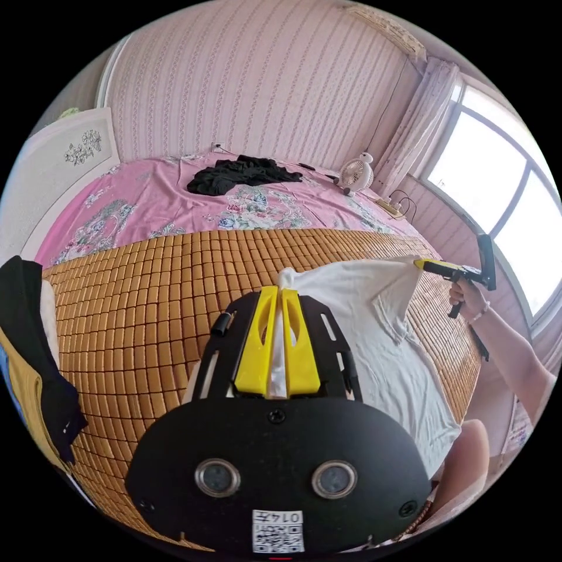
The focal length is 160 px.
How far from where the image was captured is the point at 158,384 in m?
0.199

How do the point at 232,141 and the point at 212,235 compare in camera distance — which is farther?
the point at 232,141

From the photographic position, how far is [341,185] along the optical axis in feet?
3.422

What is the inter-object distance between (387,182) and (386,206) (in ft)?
2.450

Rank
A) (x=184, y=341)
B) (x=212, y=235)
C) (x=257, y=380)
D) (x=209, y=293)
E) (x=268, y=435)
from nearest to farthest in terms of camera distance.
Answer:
1. (x=268, y=435)
2. (x=257, y=380)
3. (x=184, y=341)
4. (x=209, y=293)
5. (x=212, y=235)

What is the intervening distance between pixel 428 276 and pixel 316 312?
973 millimetres

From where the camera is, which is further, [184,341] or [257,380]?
[184,341]

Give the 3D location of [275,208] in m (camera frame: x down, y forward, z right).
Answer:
(-0.322, 0.636, -0.032)

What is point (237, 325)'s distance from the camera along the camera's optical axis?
86 millimetres

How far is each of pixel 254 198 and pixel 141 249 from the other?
48.9 centimetres

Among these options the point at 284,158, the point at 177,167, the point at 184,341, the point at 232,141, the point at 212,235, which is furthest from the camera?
the point at 284,158

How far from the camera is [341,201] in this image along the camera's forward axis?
0.921 metres

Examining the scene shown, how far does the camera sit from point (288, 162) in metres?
1.254

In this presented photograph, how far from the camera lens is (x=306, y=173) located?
113.5 centimetres

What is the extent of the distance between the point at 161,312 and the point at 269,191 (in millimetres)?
725

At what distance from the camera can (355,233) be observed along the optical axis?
687mm

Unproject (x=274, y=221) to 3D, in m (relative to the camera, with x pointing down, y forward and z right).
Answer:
(-0.236, 0.570, -0.030)

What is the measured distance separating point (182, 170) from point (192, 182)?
0.302 m

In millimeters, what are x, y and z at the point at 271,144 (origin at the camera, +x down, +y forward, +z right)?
(-1233, 1117, -104)

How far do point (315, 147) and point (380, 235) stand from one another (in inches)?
46.02

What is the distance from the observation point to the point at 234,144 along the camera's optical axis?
102.3cm

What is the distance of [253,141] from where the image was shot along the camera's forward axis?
104.7 centimetres

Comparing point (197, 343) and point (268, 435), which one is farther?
point (197, 343)
